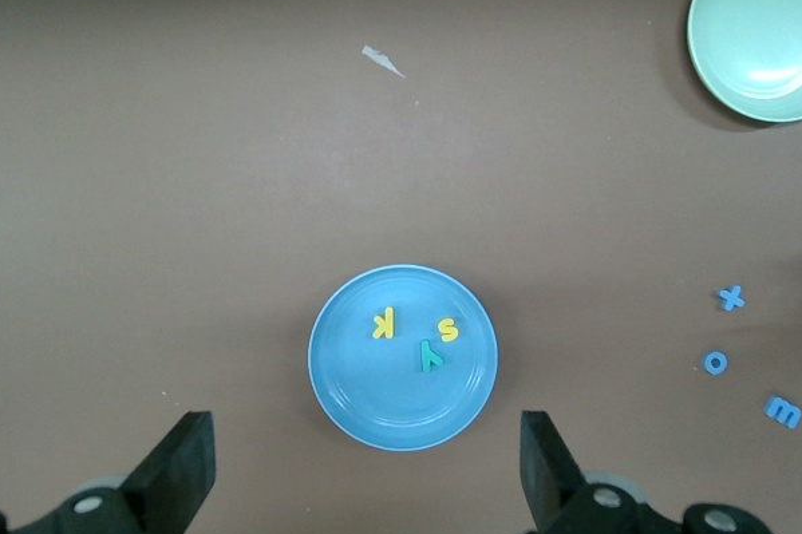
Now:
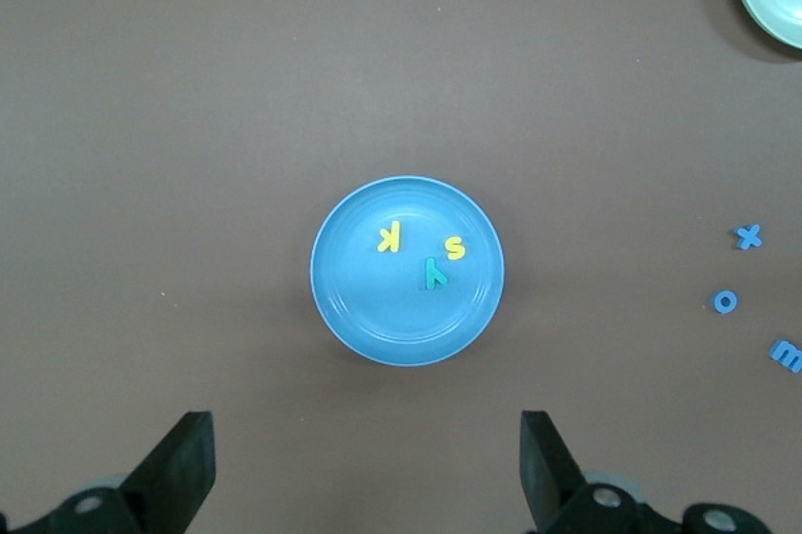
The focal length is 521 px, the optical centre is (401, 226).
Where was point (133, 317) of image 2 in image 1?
[134, 418]
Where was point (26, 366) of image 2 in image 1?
[26, 475]
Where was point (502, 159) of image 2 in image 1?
[488, 240]
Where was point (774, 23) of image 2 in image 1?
[731, 97]
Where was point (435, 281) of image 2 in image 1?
[431, 363]
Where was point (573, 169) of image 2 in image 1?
[556, 244]
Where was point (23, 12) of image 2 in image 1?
[21, 130]
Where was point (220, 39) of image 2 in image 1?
[210, 143]
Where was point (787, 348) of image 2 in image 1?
[781, 404]
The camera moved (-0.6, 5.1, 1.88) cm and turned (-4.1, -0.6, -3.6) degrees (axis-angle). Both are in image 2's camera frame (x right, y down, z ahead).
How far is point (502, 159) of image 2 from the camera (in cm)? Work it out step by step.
Match in image 1: (488, 240)
Lens distortion: small
Without the rotation = (488, 240) rotated by (4.1, 0.6, 3.6) degrees = (494, 208)
Disparity in y = 208 − 159 = 49 px
Pixels from centre = 208 − 226 = -18 px
Depth = (focal length × move down − pixels from centre × move ahead) ÷ disparity = (521 × 5.1 − (-18) × 1.88) ÷ 49 = (2657.1 − (-33.84)) ÷ 49 = 2690.94 ÷ 49 = 54.9 cm
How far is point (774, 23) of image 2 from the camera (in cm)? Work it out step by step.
Match in image 1: (731, 97)
Lens distortion: small
Without the rotation = (731, 97) rotated by (4.1, 0.6, 3.6) degrees = (754, 78)
Disparity in y = 78 − 23 = 55 px
Pixels from centre = 78 − 226 = -148 px
Depth = (focal length × move down − pixels from centre × move ahead) ÷ disparity = (521 × 5.1 − (-148) × 1.88) ÷ 55 = (2657.1 − (-278.24)) ÷ 55 = 2935.34 ÷ 55 = 53.4 cm
